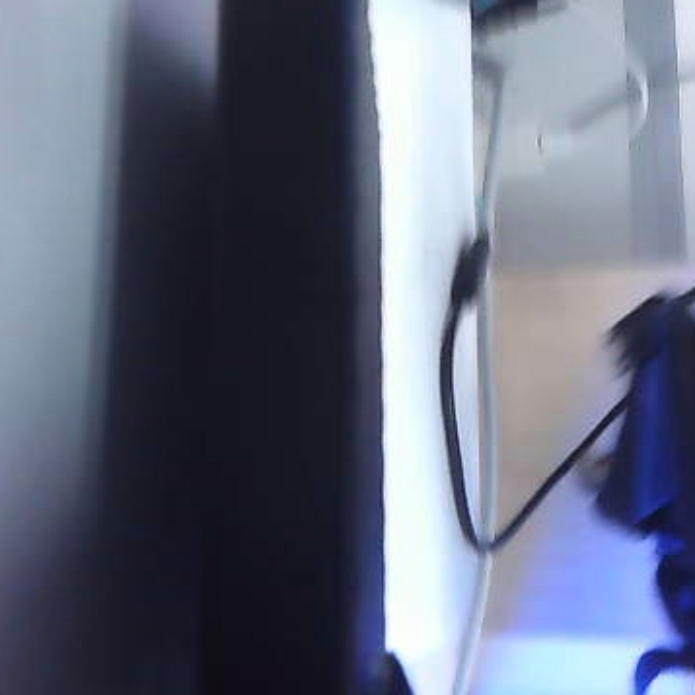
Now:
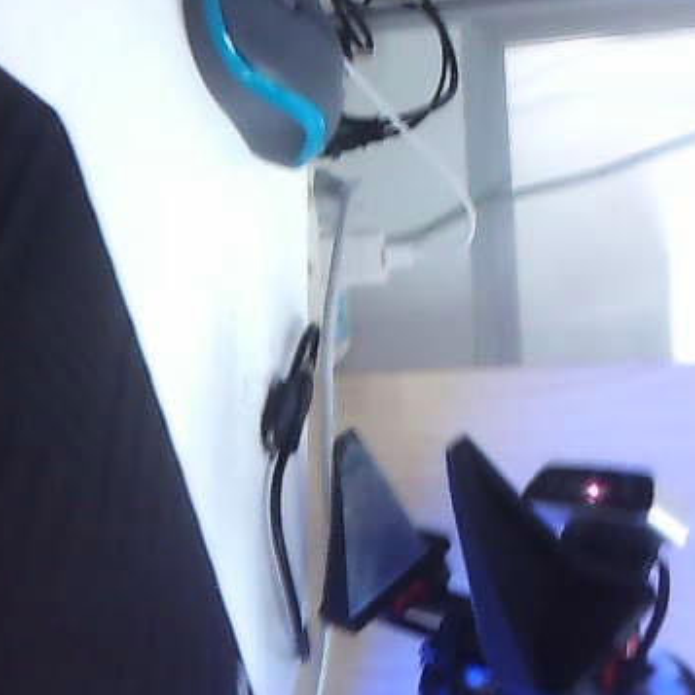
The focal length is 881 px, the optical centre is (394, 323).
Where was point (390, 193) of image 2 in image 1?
[539, 82]
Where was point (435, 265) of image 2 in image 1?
[589, 159]
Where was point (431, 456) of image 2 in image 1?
[595, 357]
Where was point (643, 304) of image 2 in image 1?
out of view
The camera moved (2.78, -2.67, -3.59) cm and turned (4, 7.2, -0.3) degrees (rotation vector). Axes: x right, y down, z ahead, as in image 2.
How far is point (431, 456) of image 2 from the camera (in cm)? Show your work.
Match in image 1: (595, 357)
Lens distortion: small
With the camera's turn undone = (595, 357) rotated by (-4, -7.2, 0.3) degrees = (482, 418)
Shift in x = 482 - 431 = 51 px
Pixels from centre = 482 - 394 = 88 px
Depth = (focal length * move right - pixels from centre * move ahead) / shift = (881 * 2.78 - 88 * (-3.59)) / 51 = (2449.18 - (-315.92)) / 51 = 2765.1 / 51 = 54.2 cm
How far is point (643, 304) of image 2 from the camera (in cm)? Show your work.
Match in image 1: out of view, so can't triangulate
Depth by eye ~ 67.6 cm
